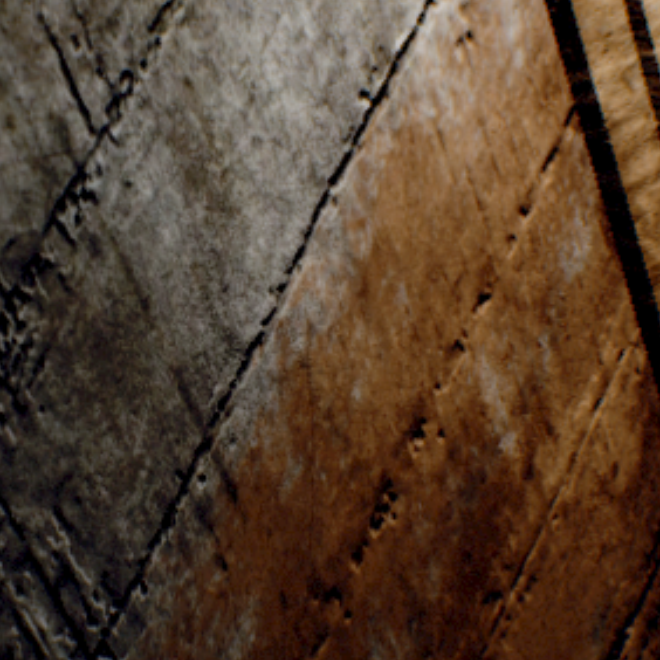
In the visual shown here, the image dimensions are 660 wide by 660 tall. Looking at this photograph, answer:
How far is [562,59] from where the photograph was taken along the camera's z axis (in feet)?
3.63

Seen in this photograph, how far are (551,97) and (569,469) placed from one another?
1.74ft

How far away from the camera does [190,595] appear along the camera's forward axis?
2.92 ft

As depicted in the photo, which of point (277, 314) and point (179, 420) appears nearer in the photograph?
point (179, 420)

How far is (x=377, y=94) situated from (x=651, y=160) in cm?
43

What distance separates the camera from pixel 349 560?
1.01 meters

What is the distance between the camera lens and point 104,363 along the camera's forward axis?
806 millimetres

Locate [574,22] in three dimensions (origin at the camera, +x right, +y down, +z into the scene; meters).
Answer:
(0.30, -0.40, 1.07)

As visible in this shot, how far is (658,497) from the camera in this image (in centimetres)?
130

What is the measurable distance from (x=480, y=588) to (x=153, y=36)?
86 cm

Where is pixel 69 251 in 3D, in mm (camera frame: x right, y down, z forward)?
(-285, -86, 774)

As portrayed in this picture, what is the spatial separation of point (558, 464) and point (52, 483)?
738 millimetres

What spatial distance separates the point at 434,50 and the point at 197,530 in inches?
26.4

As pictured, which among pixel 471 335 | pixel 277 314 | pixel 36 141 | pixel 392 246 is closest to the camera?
pixel 36 141

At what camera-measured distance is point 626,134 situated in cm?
113

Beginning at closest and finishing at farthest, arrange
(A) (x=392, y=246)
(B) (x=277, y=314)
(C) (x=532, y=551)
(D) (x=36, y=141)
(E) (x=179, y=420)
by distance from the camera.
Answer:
(D) (x=36, y=141)
(E) (x=179, y=420)
(B) (x=277, y=314)
(A) (x=392, y=246)
(C) (x=532, y=551)

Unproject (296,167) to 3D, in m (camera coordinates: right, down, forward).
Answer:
(-0.05, -0.20, 0.91)

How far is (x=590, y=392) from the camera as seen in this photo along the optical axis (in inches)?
47.3

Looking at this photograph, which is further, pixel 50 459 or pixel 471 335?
pixel 471 335

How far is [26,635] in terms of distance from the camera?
0.78 m

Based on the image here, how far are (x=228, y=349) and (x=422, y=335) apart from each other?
0.28 meters

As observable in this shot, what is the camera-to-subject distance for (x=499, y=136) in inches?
42.1

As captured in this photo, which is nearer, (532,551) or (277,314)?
(277,314)
